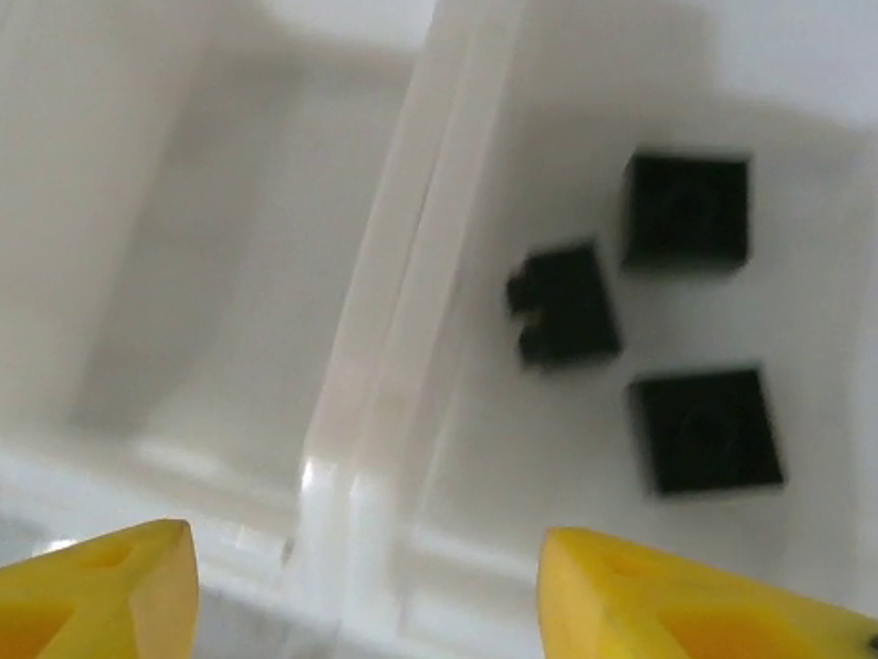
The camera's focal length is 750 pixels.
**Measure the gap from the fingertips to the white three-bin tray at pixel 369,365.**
about 6.4 centimetres

